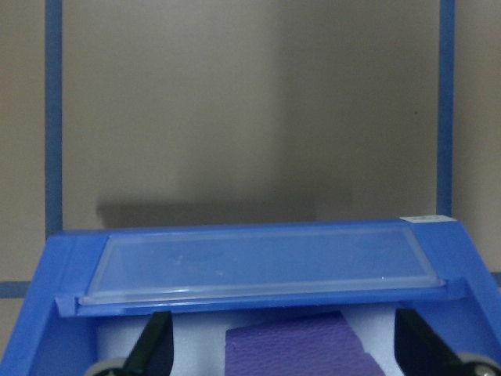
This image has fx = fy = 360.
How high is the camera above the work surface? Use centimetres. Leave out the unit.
23

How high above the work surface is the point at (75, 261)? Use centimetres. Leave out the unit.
6

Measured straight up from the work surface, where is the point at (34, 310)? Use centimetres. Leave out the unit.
8

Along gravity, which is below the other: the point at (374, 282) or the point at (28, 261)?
point at (28, 261)

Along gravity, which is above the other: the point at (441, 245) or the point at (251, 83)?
point at (441, 245)

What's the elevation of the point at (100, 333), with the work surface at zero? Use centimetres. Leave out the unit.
4

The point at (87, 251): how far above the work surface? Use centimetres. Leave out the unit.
6

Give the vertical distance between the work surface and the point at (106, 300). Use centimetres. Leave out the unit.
7

